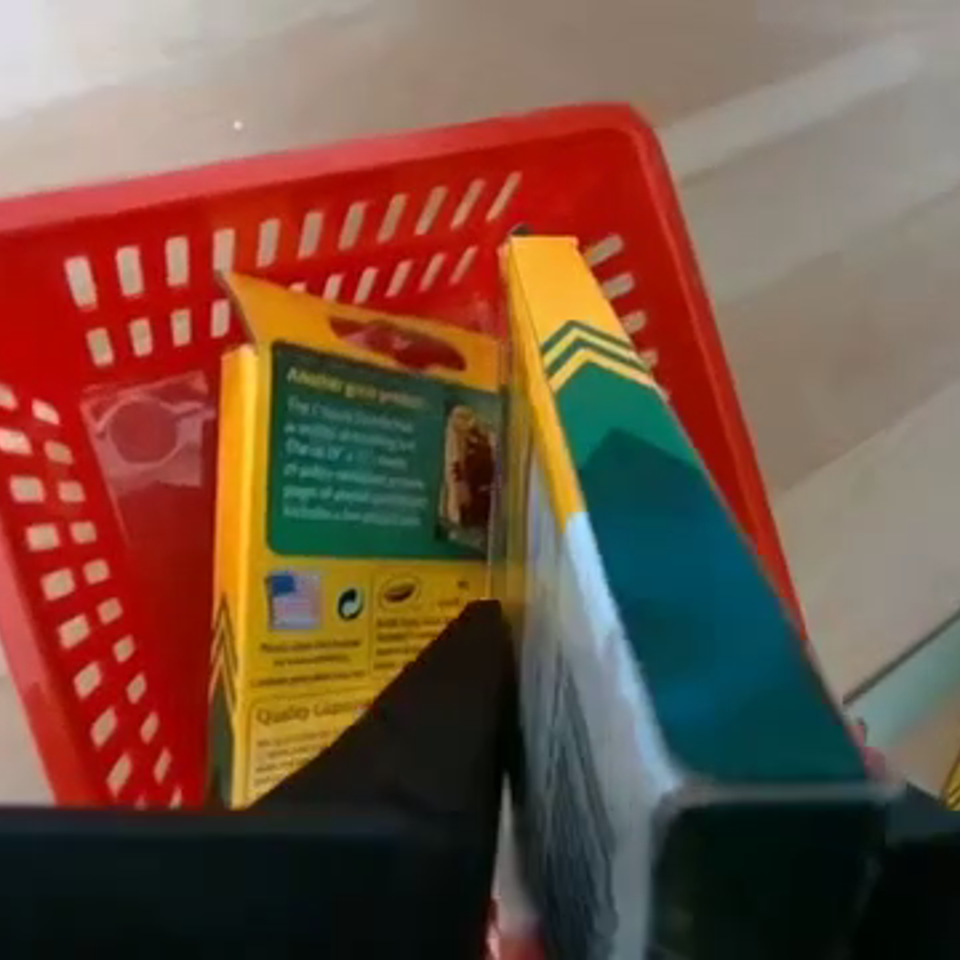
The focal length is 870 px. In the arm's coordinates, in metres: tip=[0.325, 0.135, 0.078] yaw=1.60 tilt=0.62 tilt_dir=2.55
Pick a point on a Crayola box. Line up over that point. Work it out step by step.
Crayola box: at (361, 388)
Going straight down, the gripper lands at: (378, 630)
Gap right in the image ≈ -0.015 m
Gap up in the image ≈ 0.040 m
Image right, in the arm's axes = (cos(yaw), sin(yaw)) = (cos(1.60), sin(1.60)) = (-0.029, 1.000)
Image up, in the arm's axes = (-sin(yaw), cos(yaw)) = (-1.000, -0.029)
Move = gap right * image right + gap up * image up = -0.015 * (-0.029, 1.000) + 0.040 * (-1.000, -0.029) = (-0.040, -0.016) m
Goal = tip + move = (0.325, 0.135) + (-0.040, -0.016) = (0.285, 0.119) m
Length of the move = sqrt((-0.040)^2 + (-0.016)^2) = 0.043 m
Lined up before the move (within 0.02 m)? 0.043 >= 0.02, so no
